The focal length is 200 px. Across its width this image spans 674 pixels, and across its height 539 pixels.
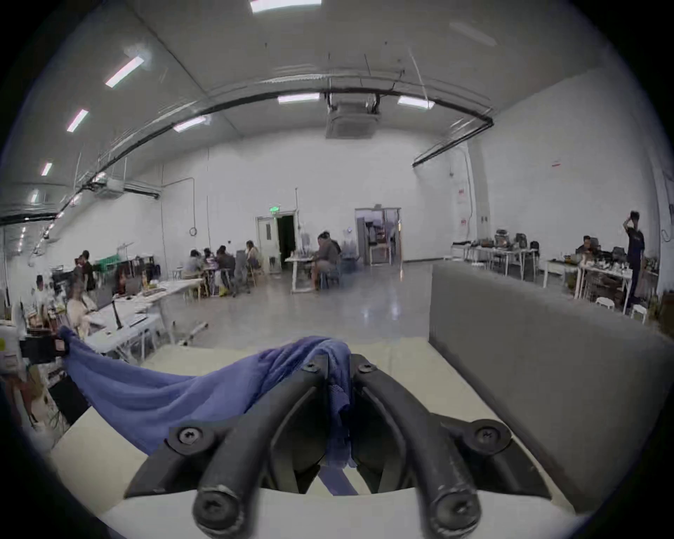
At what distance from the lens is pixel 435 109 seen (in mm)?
4651

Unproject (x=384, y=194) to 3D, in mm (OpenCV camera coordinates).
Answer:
(1741, -2718, 6776)

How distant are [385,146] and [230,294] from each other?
23.362 ft

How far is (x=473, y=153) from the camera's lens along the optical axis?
214.31 inches

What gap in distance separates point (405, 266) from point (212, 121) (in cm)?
772.2

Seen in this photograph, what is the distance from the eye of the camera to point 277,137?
6.067 meters

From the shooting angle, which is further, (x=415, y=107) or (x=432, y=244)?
(x=432, y=244)

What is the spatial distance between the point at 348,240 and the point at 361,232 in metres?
0.569

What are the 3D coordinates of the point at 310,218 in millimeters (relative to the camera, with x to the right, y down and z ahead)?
(-899, -1770, 6719)

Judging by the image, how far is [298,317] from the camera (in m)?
3.018

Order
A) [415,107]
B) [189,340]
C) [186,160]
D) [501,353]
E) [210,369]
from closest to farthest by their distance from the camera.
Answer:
[501,353] → [210,369] → [189,340] → [415,107] → [186,160]

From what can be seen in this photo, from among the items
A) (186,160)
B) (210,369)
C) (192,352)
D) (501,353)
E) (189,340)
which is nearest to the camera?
(501,353)

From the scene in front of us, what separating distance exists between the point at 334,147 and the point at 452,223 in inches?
214.83

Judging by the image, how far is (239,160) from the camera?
19.981ft

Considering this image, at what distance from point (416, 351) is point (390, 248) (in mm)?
6446

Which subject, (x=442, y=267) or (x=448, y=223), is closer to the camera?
(x=442, y=267)

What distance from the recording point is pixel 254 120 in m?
5.054

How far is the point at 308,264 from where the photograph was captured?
4.471 meters

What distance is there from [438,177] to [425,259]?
3.363 metres

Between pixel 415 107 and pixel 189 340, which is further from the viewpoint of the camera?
pixel 415 107

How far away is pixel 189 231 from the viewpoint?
20.654 feet

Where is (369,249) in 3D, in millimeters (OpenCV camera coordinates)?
(1200, -738, 7174)

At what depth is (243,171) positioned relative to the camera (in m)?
6.180
